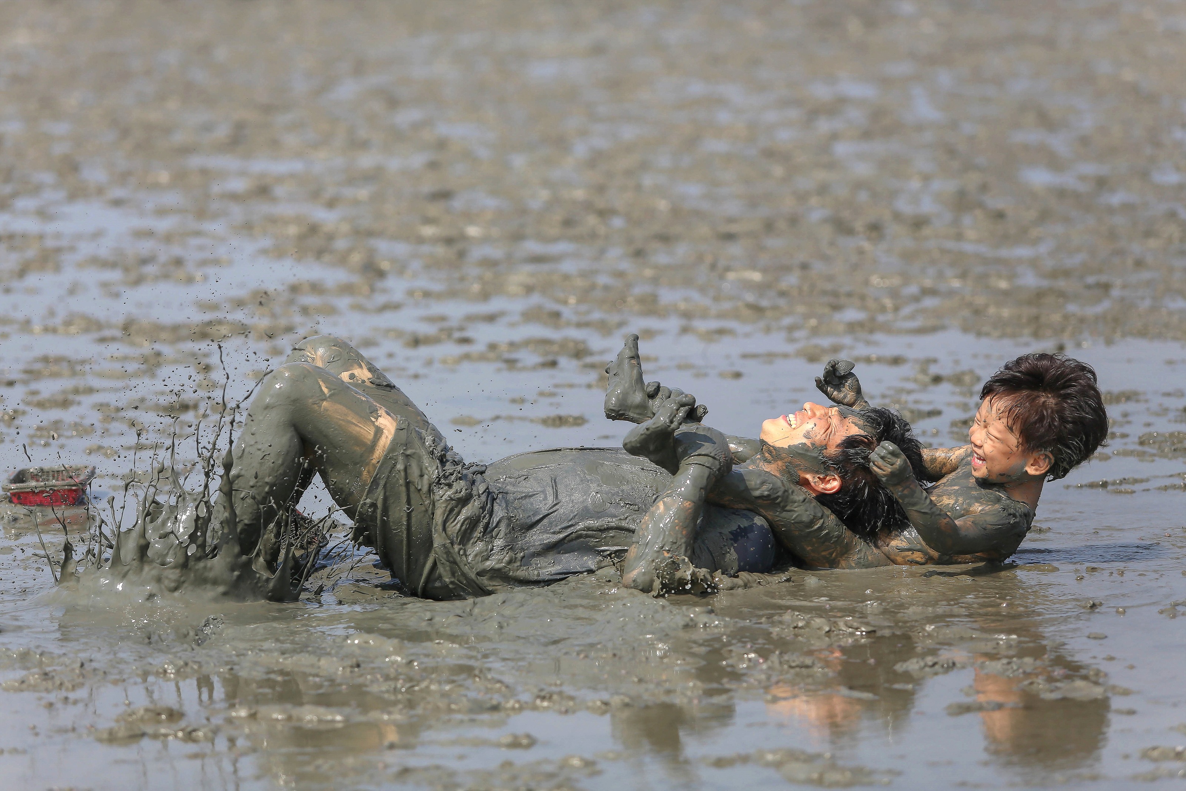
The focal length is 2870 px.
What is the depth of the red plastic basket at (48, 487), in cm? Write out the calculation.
Opposite edges: (3, 485), (89, 485)
Physical size ~ 36.0 cm
Apparent size = 89 - 3 = 86 px
Depth = focal length * physical size / apparent size = 2870 * 36.0 / 86 = 1201.4 cm
